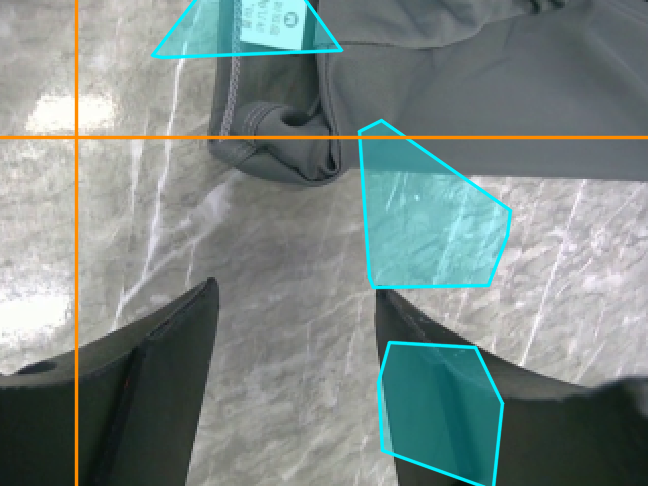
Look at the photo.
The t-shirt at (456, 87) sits 25.8 centimeters from the camera.
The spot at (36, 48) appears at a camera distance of 17.1 centimeters.
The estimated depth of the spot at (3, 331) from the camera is 18.4 centimeters.
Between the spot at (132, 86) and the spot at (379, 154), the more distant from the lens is the spot at (379, 154).
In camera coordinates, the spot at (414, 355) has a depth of 9.3 centimeters.
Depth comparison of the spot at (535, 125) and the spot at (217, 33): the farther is the spot at (535, 125).
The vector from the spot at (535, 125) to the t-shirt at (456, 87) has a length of 7.1 centimeters.
